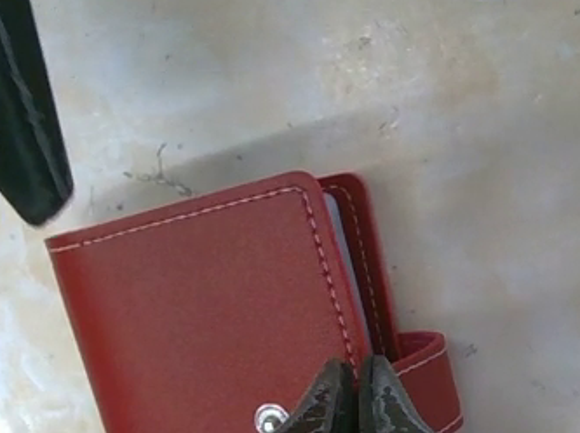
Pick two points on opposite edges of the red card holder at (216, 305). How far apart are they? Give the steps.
Physical size ≈ 7.2 cm
Edge pixels: (89, 379), (390, 297)
Size in pixels = √((390 − 89)² + (379 − 297)²) = 312 px
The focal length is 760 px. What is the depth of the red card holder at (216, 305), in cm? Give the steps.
Depth = focal length × physical size / size in pixels = 760 × 7.2 / 312 = 17.5 cm
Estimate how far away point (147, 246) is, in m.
0.161
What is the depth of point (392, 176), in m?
0.178
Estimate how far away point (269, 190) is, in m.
0.151
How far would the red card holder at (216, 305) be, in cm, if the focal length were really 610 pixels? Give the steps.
Depth = focal length × physical size / size in pixels = 610 × 7.2 / 312 = 14.1 cm
